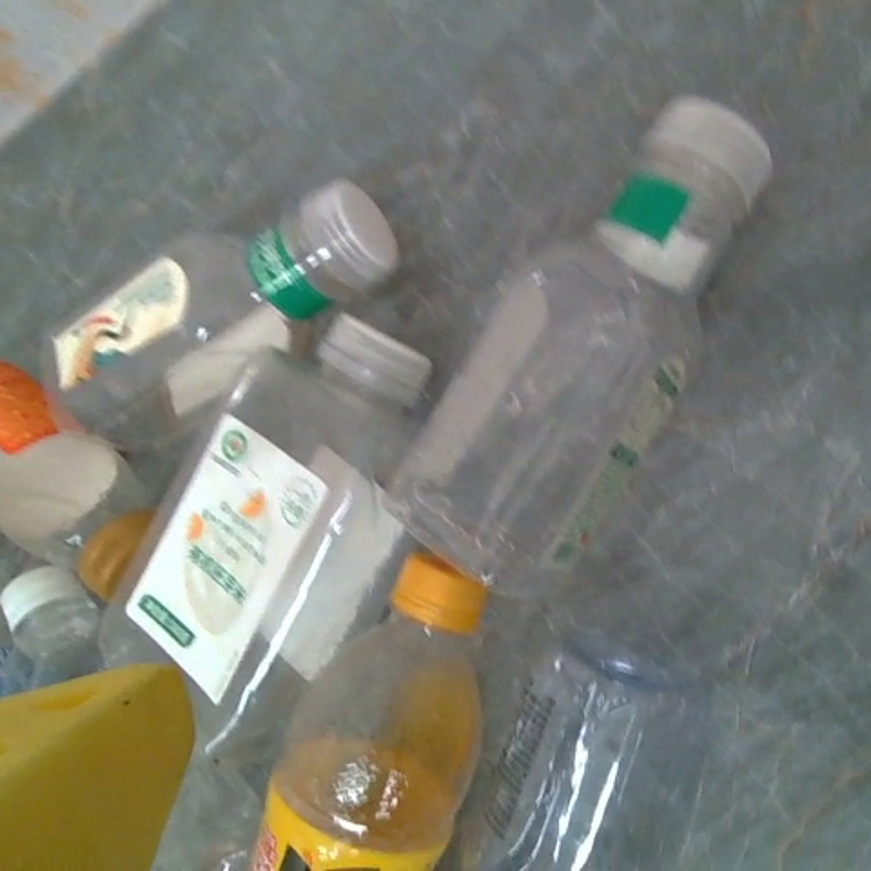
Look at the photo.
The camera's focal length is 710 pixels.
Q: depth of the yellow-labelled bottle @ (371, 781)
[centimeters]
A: 21.5 centimeters.
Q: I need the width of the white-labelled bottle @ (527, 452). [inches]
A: 2.6 inches.
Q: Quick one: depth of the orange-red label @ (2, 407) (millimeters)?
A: 327 millimeters.
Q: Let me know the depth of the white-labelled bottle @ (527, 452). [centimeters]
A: 20.7 centimeters.
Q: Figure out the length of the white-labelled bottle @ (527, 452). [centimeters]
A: 15.9 centimeters.
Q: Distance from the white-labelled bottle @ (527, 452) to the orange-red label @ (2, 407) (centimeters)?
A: 27.5 centimeters.
